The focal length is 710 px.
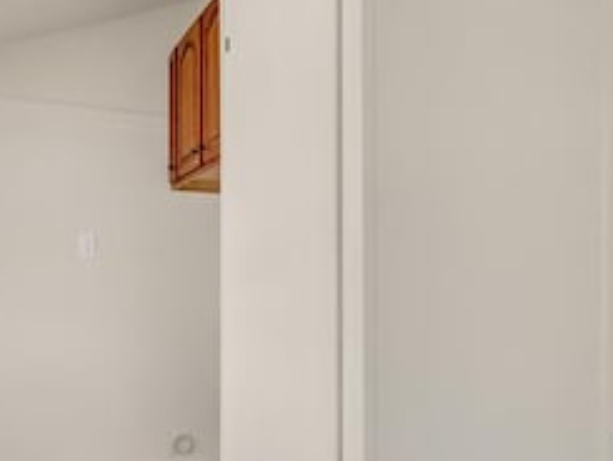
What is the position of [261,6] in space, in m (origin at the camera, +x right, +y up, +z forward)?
(-0.11, 0.57, 1.88)

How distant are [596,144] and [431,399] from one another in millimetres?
668

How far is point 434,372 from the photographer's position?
1336 millimetres

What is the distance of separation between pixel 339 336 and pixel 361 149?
0.37m

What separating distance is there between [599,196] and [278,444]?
0.96m

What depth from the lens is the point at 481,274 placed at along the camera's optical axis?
54.6 inches

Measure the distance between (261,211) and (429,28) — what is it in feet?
2.26

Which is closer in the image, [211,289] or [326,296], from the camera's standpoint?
[326,296]

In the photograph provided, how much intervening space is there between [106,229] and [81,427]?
111 cm

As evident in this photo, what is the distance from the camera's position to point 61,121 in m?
4.06

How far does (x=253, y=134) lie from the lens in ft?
6.36

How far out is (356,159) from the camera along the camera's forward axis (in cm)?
135

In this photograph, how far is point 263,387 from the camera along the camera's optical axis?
1.84 metres

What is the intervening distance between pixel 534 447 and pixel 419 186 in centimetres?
59

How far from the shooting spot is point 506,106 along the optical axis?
1.43 metres

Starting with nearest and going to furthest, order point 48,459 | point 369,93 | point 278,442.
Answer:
point 369,93
point 278,442
point 48,459

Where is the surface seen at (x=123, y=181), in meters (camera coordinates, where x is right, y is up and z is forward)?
(-1.02, 0.26, 4.15)

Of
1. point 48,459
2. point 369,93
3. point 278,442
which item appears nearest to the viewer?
point 369,93

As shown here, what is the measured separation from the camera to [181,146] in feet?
11.2

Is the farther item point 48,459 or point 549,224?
point 48,459

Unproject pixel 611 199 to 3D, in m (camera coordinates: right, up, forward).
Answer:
(0.66, 0.07, 1.48)

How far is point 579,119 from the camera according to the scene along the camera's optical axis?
149cm

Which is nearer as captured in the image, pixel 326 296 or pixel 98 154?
pixel 326 296
